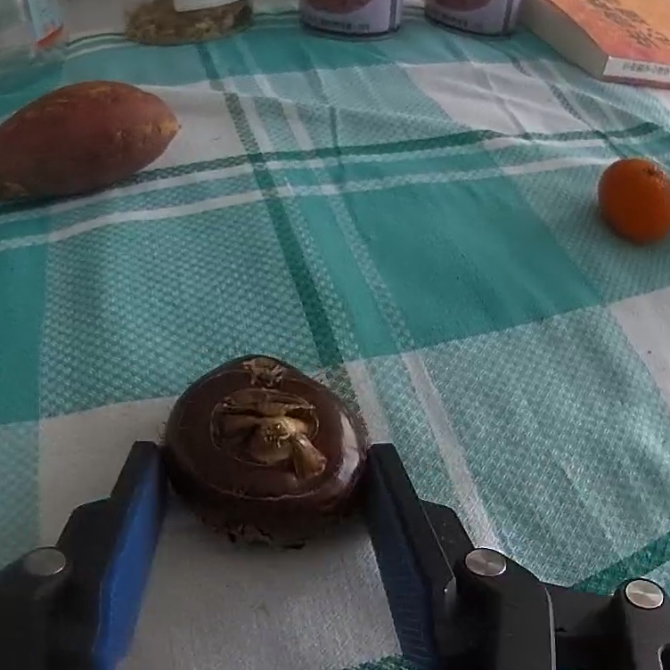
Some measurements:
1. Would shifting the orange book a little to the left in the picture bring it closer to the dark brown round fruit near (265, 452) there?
yes
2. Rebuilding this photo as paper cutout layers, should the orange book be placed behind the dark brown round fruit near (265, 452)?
yes
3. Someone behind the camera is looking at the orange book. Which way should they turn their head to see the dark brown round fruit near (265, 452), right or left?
left
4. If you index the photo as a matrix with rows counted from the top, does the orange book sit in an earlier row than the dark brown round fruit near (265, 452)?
yes
